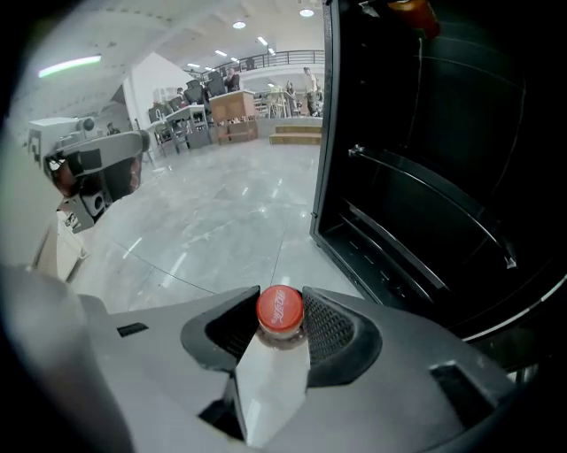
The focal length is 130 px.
Please report the distance between the lens and pixel (181, 172).
A: 19.8 inches
B: 42.2 inches
Answer: B: 42.2 inches
Please report the distance between the lens and pixel (393, 197).
A: 10.3 inches
B: 1.1 inches
C: 2.3 inches
D: 4.9 inches
Answer: A: 10.3 inches
Please report the distance between the lens and pixel (291, 234).
A: 3.8 inches
B: 16.7 inches
C: 1.8 inches
D: 8.0 inches
Answer: B: 16.7 inches
Please report the distance between the lens and pixel (255, 180).
A: 29.1 inches
B: 42.5 inches
Answer: A: 29.1 inches
Please report the distance between the lens and pixel (195, 146).
A: 91.0 inches
B: 55.9 inches
C: 34.3 inches
D: 148.2 inches
Answer: A: 91.0 inches
